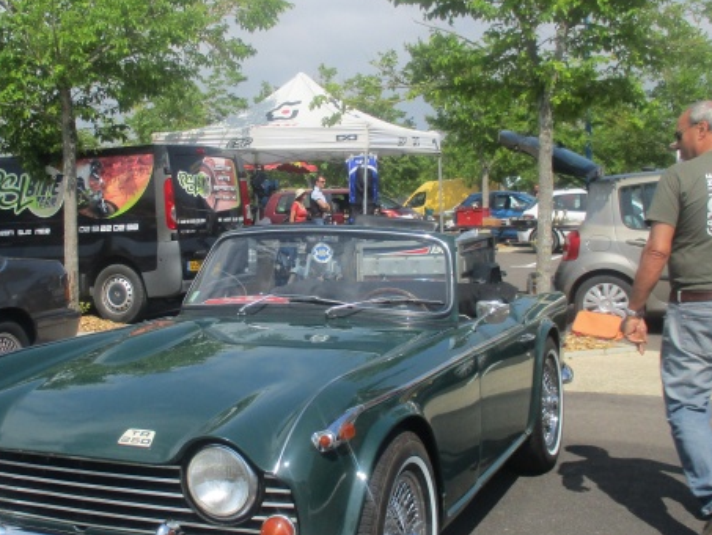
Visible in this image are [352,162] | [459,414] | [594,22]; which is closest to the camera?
[459,414]

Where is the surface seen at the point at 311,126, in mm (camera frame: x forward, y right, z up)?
(18730, -827, 2619)

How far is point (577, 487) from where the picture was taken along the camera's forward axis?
17.7 ft

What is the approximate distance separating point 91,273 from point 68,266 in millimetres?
499

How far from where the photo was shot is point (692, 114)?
465cm

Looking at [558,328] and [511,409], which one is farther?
[558,328]

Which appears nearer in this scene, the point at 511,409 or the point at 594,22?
the point at 511,409

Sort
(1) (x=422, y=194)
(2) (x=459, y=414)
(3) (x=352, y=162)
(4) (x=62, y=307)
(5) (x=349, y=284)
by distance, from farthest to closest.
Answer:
(1) (x=422, y=194)
(3) (x=352, y=162)
(4) (x=62, y=307)
(5) (x=349, y=284)
(2) (x=459, y=414)

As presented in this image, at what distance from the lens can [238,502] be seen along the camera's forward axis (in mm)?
2911

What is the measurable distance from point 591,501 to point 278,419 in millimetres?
2600

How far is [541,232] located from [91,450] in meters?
8.57

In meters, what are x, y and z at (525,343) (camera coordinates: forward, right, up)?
(5.07, 0.84, -0.38)

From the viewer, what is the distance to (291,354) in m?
3.78

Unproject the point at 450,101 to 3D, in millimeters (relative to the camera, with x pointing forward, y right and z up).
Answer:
(10814, 995, 1763)

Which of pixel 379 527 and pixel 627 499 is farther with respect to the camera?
pixel 627 499

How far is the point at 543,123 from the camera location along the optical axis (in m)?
10.7

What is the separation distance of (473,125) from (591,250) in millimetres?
2021

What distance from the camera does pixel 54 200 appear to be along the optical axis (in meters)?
12.4

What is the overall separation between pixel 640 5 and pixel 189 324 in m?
6.97

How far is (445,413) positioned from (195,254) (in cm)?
858

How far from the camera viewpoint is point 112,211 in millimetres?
12030

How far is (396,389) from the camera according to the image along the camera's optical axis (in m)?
3.40

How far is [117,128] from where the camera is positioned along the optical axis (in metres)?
13.0
